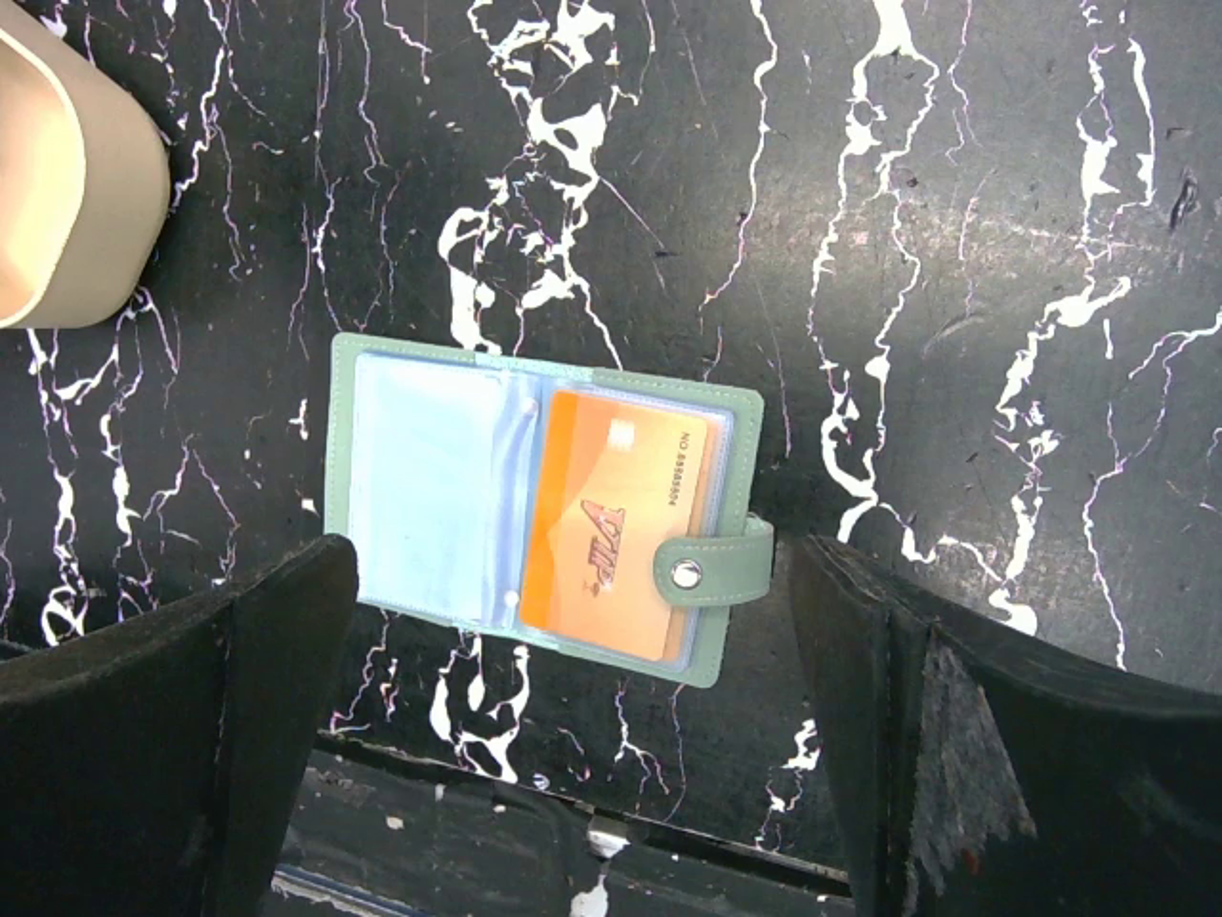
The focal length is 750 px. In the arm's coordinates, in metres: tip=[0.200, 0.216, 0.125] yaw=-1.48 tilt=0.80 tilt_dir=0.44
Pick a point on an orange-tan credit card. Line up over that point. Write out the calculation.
Orange-tan credit card: at (621, 463)
Spot straight below the gripper: (682, 474)
Gap right in the image: about -0.021 m
Gap up in the image: about 0.002 m
Image right, in the arm's axes = (cos(yaw), sin(yaw)) = (cos(-1.48), sin(-1.48)) = (0.091, -0.996)
Image up, in the arm's axes = (-sin(yaw), cos(yaw)) = (0.996, 0.091)
Move = gap right * image right + gap up * image up = -0.021 * (0.091, -0.996) + 0.002 * (0.996, 0.091) = (0.000, 0.021) m
Goal = tip + move = (0.200, 0.216) + (0.000, 0.021) = (0.200, 0.237) m
Distance to move = sqrt(0.000^2 + 0.021^2) = 0.021 m
Lined up to begin with (within 0.02 m)? 0.021 >= 0.02, so no
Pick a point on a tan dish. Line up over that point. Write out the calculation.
Tan dish: at (83, 153)
Spot straight below the gripper: (682, 474)
Gap right in the image: about -0.203 m
Gap up in the image: about 0.106 m
Image right, in the arm's axes = (cos(yaw), sin(yaw)) = (cos(-1.48), sin(-1.48)) = (0.091, -0.996)
Image up, in the arm's axes = (-sin(yaw), cos(yaw)) = (0.996, 0.091)
Move = gap right * image right + gap up * image up = -0.203 * (0.091, -0.996) + 0.106 * (0.996, 0.091) = (0.087, 0.212) m
Goal = tip + move = (0.200, 0.216) + (0.087, 0.212) = (0.287, 0.428) m
Distance to move = sqrt(0.087^2 + 0.212^2) = 0.229 m
Lined up to begin with (within 0.02 m)? 0.229 >= 0.02, so no
